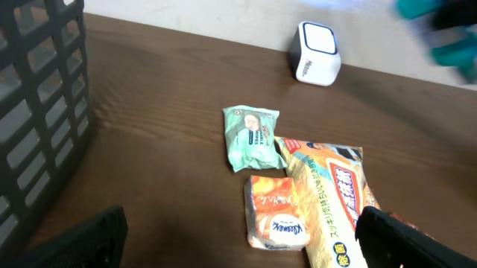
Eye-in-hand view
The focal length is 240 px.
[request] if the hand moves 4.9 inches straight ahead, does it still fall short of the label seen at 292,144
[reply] Yes
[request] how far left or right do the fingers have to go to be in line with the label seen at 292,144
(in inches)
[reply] Right by 2.7 inches
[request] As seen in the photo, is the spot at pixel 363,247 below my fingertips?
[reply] Yes
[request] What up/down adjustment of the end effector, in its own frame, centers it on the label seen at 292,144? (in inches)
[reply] Down by 3.1 inches
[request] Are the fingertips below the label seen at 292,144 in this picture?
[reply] Yes
